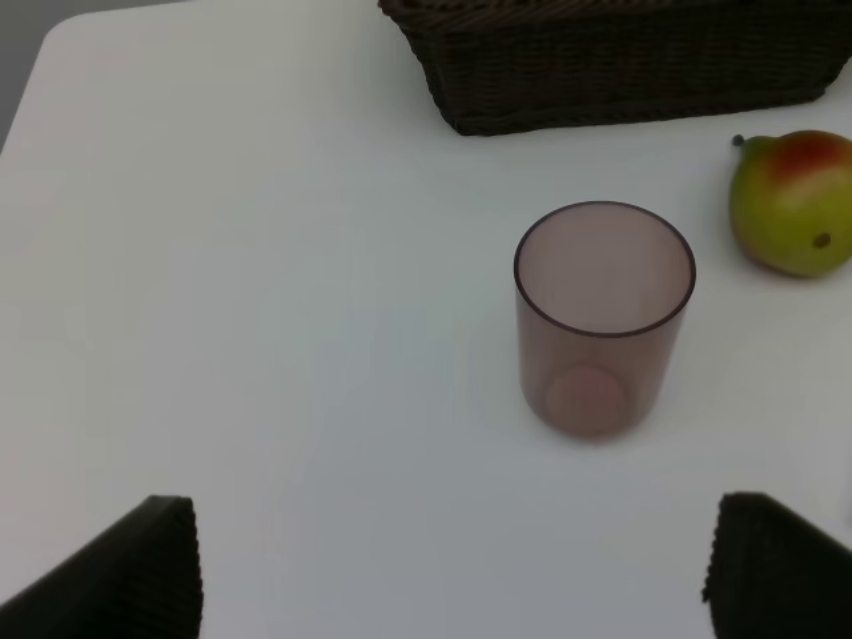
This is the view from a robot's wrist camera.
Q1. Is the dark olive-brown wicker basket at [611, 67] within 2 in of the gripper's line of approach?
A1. No

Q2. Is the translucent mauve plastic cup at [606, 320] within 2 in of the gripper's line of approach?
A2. No

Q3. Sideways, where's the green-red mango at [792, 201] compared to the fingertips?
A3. Right 6.1 in

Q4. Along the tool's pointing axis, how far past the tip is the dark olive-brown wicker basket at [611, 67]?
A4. ~12.9 in

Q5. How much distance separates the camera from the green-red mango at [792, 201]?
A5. ~14.0 in

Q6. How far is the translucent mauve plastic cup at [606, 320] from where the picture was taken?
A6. ~13.4 in

